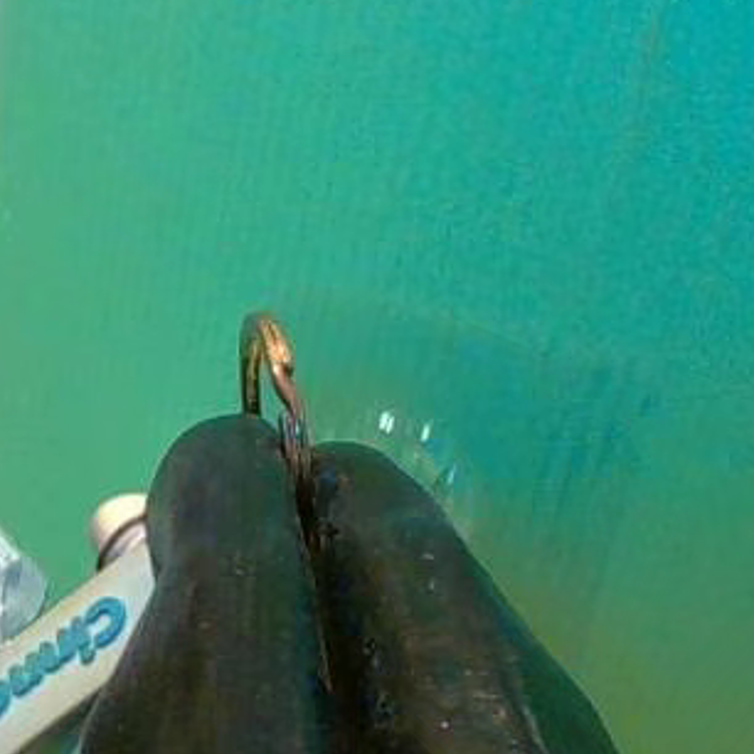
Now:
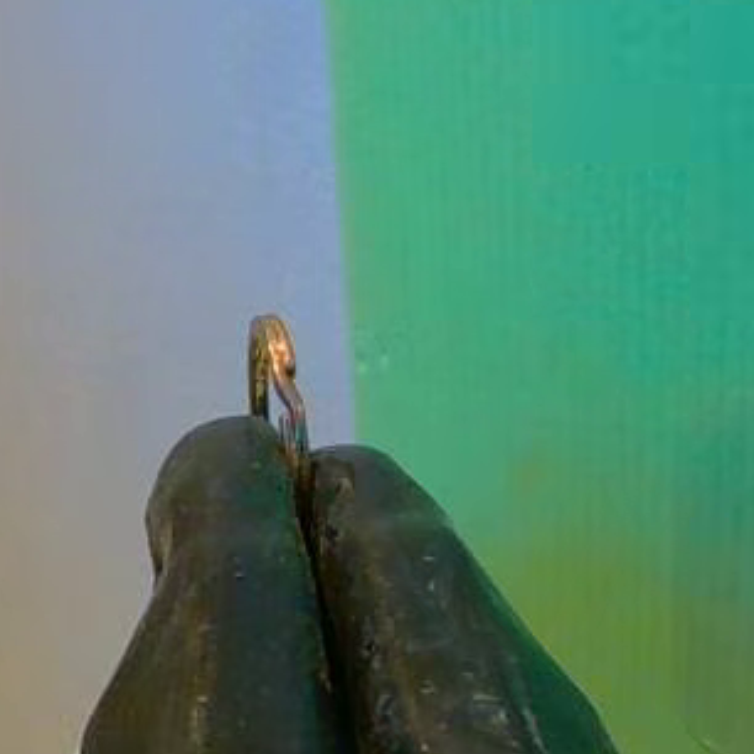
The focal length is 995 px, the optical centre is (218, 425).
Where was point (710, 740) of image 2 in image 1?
hidden
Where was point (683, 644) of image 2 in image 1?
hidden
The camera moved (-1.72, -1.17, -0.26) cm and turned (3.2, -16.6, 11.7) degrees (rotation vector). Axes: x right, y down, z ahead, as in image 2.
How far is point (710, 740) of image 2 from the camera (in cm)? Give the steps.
In image 1: hidden, so can't triangulate
Estimated depth ≈ 14.1 cm
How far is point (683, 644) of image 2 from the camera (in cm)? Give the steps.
In image 1: hidden, so can't triangulate
Estimated depth ≈ 14.2 cm
